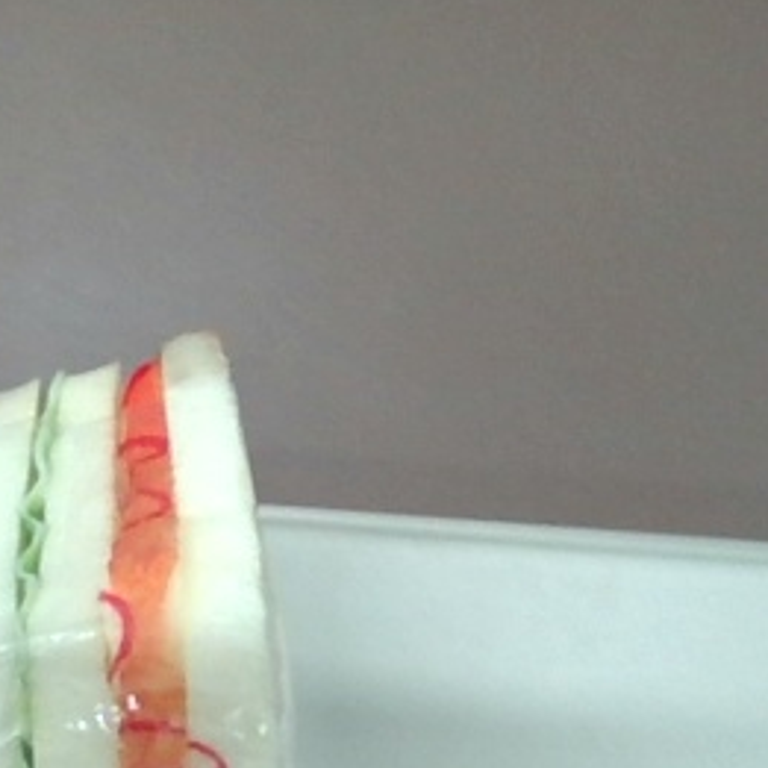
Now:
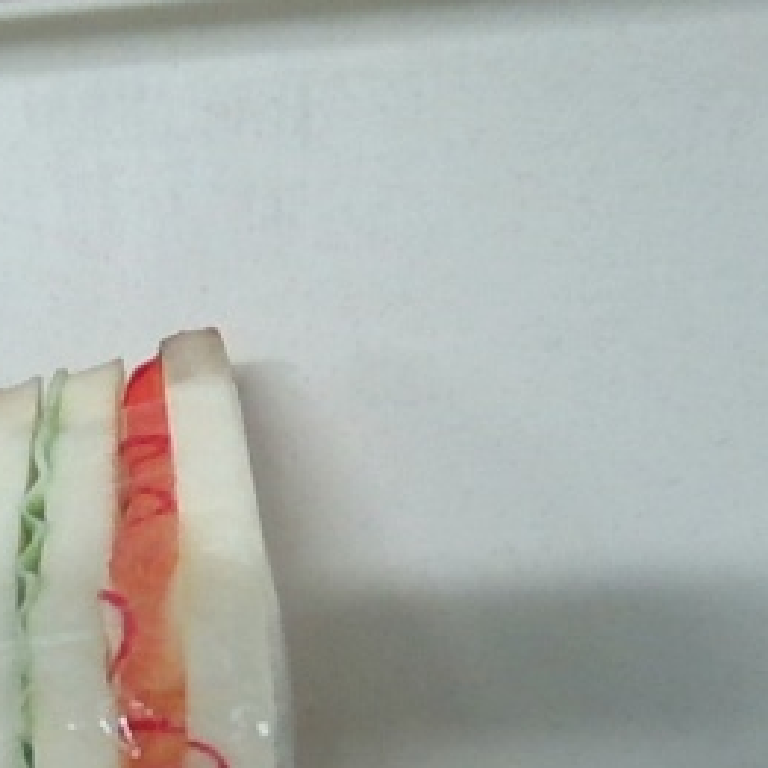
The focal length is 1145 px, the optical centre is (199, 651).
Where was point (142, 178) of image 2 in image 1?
[517, 603]
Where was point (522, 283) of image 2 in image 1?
[715, 689]
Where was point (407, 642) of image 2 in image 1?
out of view
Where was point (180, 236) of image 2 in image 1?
[533, 637]
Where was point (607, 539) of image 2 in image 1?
out of view
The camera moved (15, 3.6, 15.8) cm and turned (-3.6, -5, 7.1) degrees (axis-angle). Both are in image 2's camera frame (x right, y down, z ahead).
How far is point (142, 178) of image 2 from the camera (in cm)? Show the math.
Match in image 1: (517, 603)
Lens distortion: small
With the camera's turn undone = (517, 603) rotated by (3.6, 5, -7.1) degrees = (616, 482)
Shift in x = 616 - 142 = 474 px
Pixels from centre = 616 - 199 = 417 px
Depth = (focal length · move right - pixels from centre · move ahead) / shift = (1145 · 15 - 417 · 15.8) / 474 = (17175 - 6588.6) / 474 = 10586.4 / 474 = 22.3 cm
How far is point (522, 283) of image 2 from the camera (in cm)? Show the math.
Match in image 1: (715, 689)
Lens distortion: small
With the camera's turn undone = (715, 689) rotated by (3.6, 5, -7.1) degrees = (837, 544)
Shift in x = 837 - 522 = 315 px
Pixels from centre = 837 - 199 = 638 px
Depth = (focal length · move right - pixels from centre · move ahead) / shift = (1145 · 15 - 638 · 15.8) / 315 = (17175 - 10080.4) / 315 = 7094.6 / 315 = 22.5 cm
